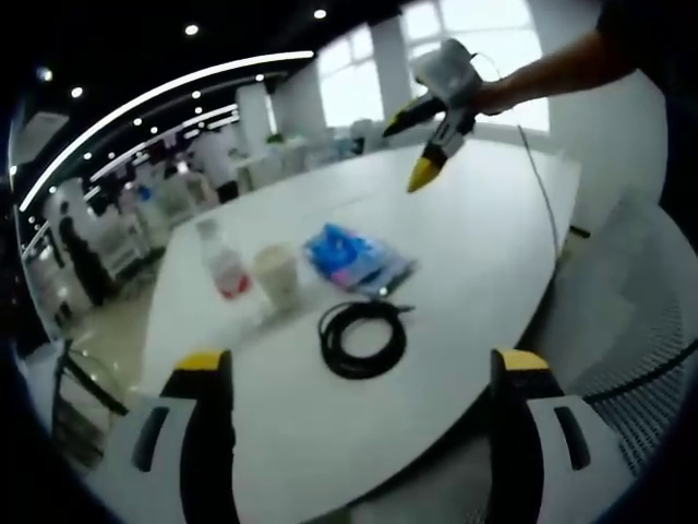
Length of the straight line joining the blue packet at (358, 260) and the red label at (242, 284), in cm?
17 centimetres
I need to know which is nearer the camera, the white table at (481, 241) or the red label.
the red label
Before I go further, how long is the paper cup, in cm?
10 centimetres
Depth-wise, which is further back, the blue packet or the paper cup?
the blue packet
